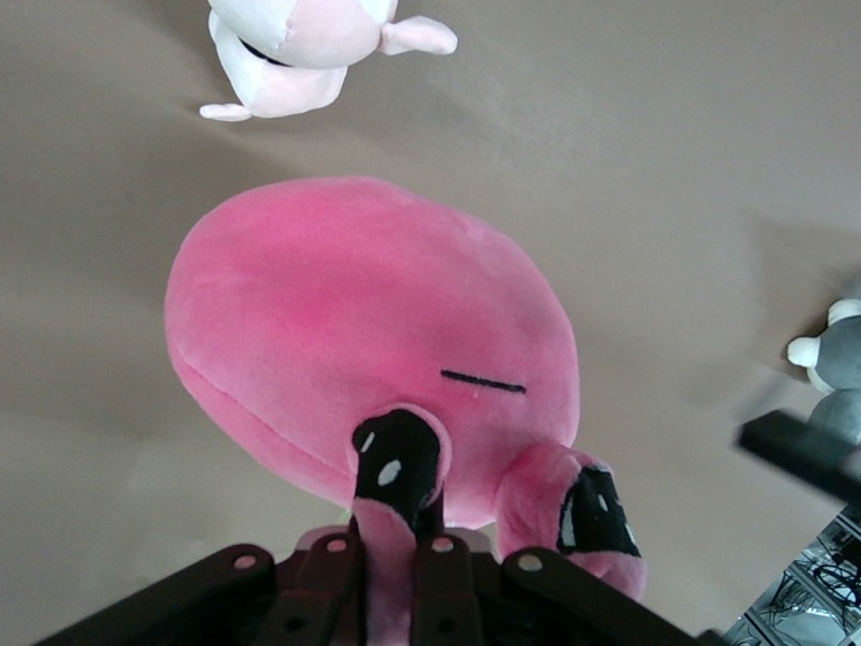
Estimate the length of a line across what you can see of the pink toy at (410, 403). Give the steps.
Real size ≈ 12.3 cm
Endpoints: (251, 453), (575, 353)
Apparent size = √((575 - 251)² + (453 - 353)²) = 339 px
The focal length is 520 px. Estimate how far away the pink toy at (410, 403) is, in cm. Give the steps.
Distance from the camera = focal length × real size / apparent size = 520 × 12.3 / 339 = 18.9 cm
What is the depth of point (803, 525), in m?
0.924
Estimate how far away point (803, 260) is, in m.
0.637
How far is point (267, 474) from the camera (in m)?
0.548
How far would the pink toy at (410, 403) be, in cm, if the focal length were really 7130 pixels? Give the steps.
Distance from the camera = focal length × real size / apparent size = 7130 × 12.3 / 339 = 258.7 cm
